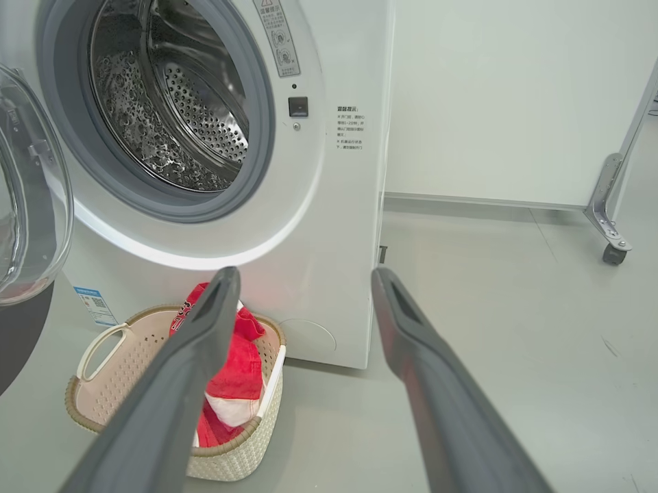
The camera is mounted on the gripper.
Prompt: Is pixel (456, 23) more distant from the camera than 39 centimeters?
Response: Yes.

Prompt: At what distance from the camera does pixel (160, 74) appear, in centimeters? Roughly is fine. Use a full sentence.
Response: Relative to the camera, pixel (160, 74) sits at a depth of 65 centimeters.

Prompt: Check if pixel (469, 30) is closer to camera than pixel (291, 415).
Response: No.

